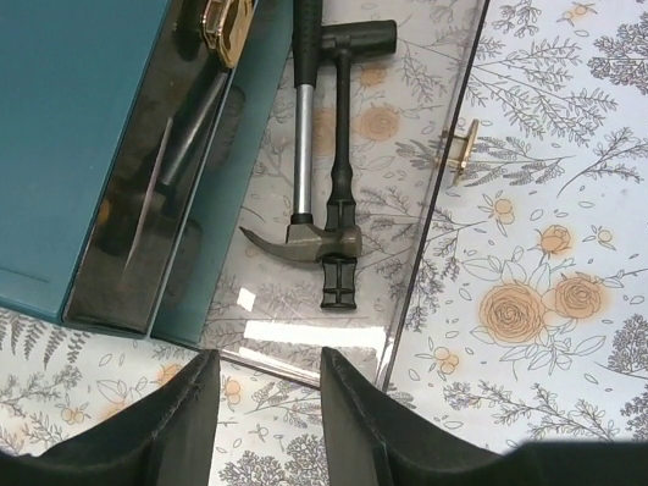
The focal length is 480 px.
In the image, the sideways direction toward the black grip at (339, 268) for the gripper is right.
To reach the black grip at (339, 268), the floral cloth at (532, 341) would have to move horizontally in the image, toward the left.
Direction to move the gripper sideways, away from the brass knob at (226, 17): right.
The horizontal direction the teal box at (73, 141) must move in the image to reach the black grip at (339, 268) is right.
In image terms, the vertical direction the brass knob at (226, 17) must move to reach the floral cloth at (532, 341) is down.
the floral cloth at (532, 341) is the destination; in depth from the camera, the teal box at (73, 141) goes farther
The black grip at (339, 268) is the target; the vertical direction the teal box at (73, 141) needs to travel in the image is down.
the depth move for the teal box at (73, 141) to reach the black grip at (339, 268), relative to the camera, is farther
